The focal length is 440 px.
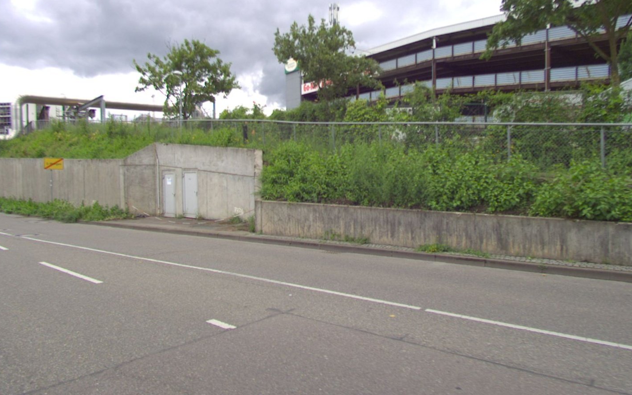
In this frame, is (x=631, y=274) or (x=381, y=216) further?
(x=381, y=216)

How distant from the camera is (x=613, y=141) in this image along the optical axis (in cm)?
1092

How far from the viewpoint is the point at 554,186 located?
8.91 meters

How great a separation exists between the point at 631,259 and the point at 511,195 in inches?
91.4

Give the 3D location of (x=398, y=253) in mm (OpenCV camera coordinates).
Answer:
(1792, 1168, 9610)

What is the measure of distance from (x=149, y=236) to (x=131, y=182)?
304 inches

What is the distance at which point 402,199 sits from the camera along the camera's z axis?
1077 cm

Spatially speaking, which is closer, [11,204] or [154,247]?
[154,247]

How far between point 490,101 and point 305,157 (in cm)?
573

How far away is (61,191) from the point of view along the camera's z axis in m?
24.8

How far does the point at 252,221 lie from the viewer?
15.5 m

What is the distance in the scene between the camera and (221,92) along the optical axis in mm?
30173

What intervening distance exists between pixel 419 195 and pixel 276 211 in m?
4.26

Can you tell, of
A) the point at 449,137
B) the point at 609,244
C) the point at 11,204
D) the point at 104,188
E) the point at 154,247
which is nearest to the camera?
the point at 609,244

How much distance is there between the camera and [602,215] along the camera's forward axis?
786 centimetres

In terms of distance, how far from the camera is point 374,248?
32.8 ft

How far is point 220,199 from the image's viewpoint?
17.1 metres

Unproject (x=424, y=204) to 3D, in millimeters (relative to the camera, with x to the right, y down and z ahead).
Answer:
(2493, 157, 10218)

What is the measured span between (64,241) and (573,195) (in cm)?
1216

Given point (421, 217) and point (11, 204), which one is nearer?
point (421, 217)

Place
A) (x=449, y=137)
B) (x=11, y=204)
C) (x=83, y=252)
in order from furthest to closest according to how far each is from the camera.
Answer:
(x=11, y=204) > (x=449, y=137) > (x=83, y=252)

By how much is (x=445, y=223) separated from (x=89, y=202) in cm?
1912

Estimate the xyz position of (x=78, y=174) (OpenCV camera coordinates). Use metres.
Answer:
(-12.49, -1.18, 23.19)
